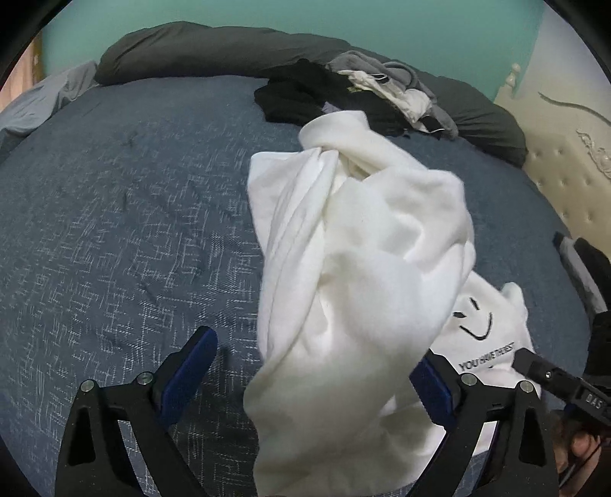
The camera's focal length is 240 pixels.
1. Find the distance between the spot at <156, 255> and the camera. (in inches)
6.1
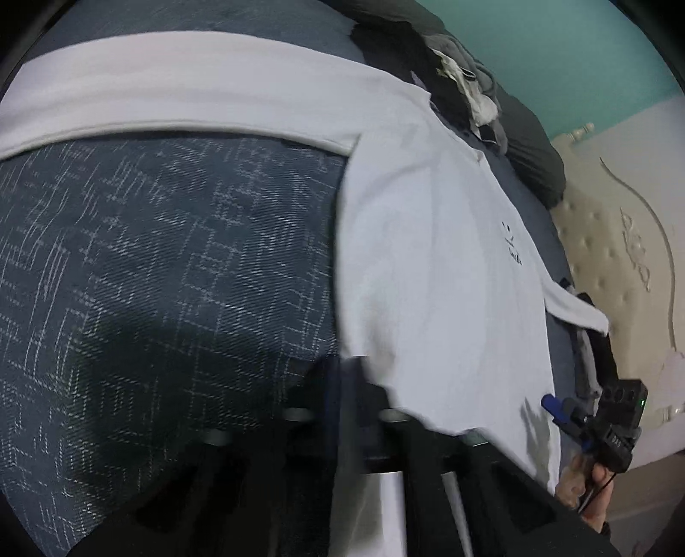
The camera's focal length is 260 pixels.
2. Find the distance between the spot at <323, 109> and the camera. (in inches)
6.6
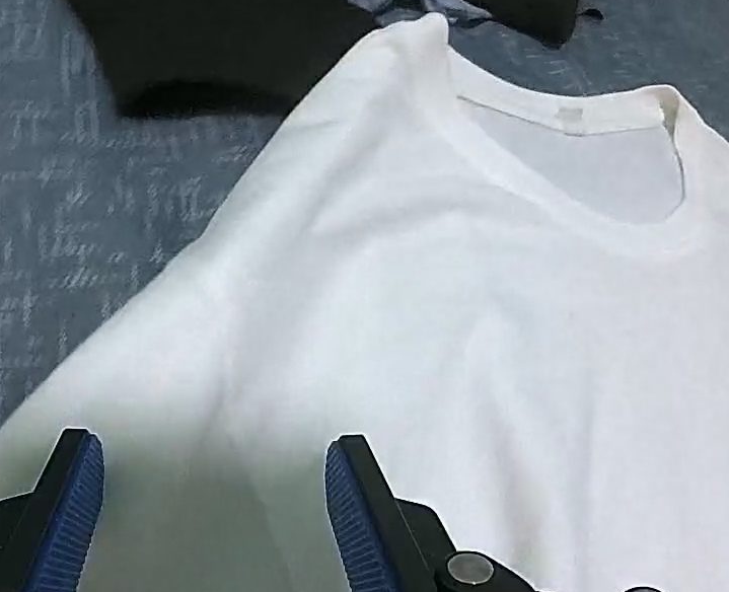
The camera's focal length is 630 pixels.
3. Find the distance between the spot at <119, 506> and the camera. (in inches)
4.7
